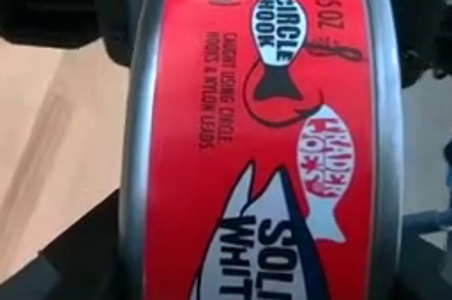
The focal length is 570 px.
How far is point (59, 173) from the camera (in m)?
0.442
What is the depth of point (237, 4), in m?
0.078
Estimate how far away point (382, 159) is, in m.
0.068
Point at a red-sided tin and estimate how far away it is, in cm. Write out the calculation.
Position in the image: (263, 143)
Endpoints: (124, 178), (399, 190)
Size in pixels = sqrt((399 - 124)^2 + (190 - 178)^2) = 275 px
Actual size ≈ 3.4 cm
Distance from the camera = focal length * actual size / size in pixels = 570 * 3.4 / 275 = 7.0 cm
